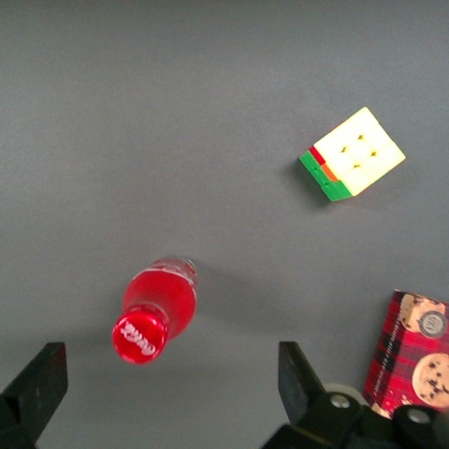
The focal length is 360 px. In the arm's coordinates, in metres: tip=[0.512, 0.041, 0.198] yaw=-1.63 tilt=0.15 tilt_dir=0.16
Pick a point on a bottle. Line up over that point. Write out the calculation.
Bottle: pixel (159, 299)
Going straight down, the gripper lands at: (179, 316)
Offset right in the picture ≈ -0.012 m
Offset up in the picture ≈ 0.010 m
Picture right, in the arm's axes = (cos(yaw), sin(yaw)) = (cos(-1.63), sin(-1.63)) = (-0.059, -0.998)
Picture up, in the arm's axes = (-sin(yaw), cos(yaw)) = (0.998, -0.059)
Move = offset right * picture right + offset up * picture up = -0.012 * (-0.059, -0.998) + 0.010 * (0.998, -0.059) = (0.011, 0.011) m
Target = tip + move = (0.512, 0.041) + (0.011, 0.011) = (0.523, 0.052) m
Distance to move = sqrt(0.011^2 + 0.011^2) = 0.016 m
Lined up already (within 0.02 m)? 0.016 < 0.02, so yes
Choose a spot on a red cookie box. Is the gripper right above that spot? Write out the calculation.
Red cookie box: pixel (428, 362)
Going straight down, the gripper lands at: (179, 316)
Offset right in the picture ≈ 0.211 m
Offset up in the picture ≈ -0.072 m
Picture right, in the arm's axes = (cos(yaw), sin(yaw)) = (cos(-1.63), sin(-1.63)) = (-0.059, -0.998)
Picture up, in the arm's axes = (-sin(yaw), cos(yaw)) = (0.998, -0.059)
Move = offset right * picture right + offset up * picture up = 0.211 * (-0.059, -0.998) + (-0.072) * (0.998, -0.059) = (-0.084, -0.206) m
Target = tip + move = (0.512, 0.041) + (-0.084, -0.206) = (0.428, -0.165) m
Distance to move = sqrt((-0.084)^2 + (-0.206)^2) = 0.222 m
Lined up (within 0.02 m)? 0.222 >= 0.02, so no
